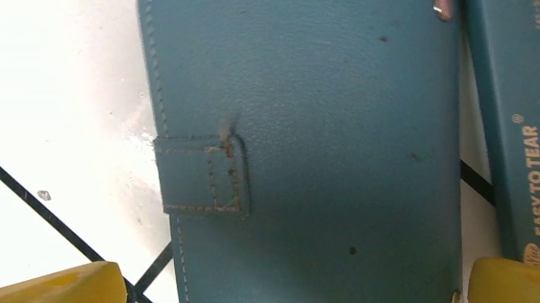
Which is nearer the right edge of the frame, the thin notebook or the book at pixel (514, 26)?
the book
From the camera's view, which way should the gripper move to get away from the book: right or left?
left
